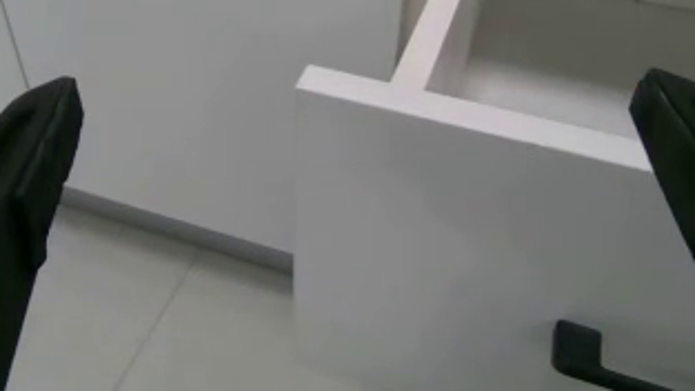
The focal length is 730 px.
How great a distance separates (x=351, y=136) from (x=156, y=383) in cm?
50.8

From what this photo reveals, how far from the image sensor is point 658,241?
30.5 centimetres

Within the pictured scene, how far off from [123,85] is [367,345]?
1.235ft

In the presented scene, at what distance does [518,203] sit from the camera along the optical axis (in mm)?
313

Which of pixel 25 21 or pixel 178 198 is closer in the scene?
pixel 25 21

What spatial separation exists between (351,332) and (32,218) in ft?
1.028

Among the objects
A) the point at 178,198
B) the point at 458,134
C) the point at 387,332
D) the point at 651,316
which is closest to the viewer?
the point at 458,134

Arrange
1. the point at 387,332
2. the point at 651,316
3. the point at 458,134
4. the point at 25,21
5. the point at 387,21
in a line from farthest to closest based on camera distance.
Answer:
the point at 25,21, the point at 387,21, the point at 387,332, the point at 651,316, the point at 458,134

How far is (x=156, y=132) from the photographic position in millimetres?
683

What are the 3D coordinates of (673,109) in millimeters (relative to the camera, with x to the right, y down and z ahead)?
(53, -14, 122)

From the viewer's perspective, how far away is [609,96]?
22.81 inches

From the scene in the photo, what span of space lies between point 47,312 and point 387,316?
20.90 inches

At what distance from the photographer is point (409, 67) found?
1.245 ft

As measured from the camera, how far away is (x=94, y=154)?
2.404ft

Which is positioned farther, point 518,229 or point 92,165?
point 92,165

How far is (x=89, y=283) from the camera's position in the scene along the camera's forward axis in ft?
2.630

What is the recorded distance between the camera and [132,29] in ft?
1.995

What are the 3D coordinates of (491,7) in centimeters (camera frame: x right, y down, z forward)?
(12.6, -16.8, 64.6)

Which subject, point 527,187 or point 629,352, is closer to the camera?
point 527,187

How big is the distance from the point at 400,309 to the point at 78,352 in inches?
19.33

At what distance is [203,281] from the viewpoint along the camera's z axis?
809 mm

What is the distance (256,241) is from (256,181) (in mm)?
81

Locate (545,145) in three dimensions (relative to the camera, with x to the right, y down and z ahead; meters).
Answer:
(0.076, -0.020, 0.290)
